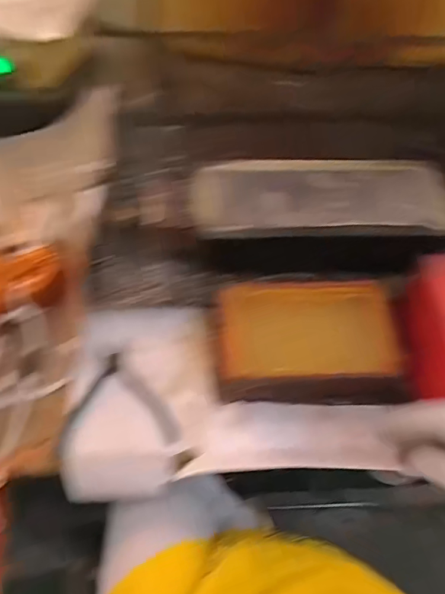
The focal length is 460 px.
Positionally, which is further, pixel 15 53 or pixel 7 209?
pixel 15 53

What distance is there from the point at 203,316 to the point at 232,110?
437 mm

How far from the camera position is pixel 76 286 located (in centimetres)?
61.2

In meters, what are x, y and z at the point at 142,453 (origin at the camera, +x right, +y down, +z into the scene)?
(-0.088, 0.173, 0.502)

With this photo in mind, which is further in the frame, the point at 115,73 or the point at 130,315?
the point at 115,73

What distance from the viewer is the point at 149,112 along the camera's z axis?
85.8cm

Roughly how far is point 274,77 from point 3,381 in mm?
671

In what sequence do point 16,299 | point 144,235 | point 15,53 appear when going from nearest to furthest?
point 16,299, point 144,235, point 15,53

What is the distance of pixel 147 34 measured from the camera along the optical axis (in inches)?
33.79

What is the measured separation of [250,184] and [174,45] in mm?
384

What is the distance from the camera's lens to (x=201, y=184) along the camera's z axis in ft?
2.094

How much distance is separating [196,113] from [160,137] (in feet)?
0.266

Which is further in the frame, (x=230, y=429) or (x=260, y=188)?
(x=260, y=188)

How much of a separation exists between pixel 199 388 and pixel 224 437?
70mm

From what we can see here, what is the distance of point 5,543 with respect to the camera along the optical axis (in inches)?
20.60

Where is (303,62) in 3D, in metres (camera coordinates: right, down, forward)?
(0.145, -0.413, 0.850)

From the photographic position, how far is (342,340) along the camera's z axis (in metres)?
0.550

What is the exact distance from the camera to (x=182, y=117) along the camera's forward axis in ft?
2.810

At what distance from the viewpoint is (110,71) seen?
0.863 meters

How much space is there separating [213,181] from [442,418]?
1.439 ft

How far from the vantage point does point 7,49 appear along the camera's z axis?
0.763 metres

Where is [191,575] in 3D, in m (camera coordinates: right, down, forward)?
(-0.032, 0.286, 0.453)

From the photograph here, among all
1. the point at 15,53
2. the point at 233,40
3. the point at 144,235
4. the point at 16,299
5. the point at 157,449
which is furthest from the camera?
the point at 233,40
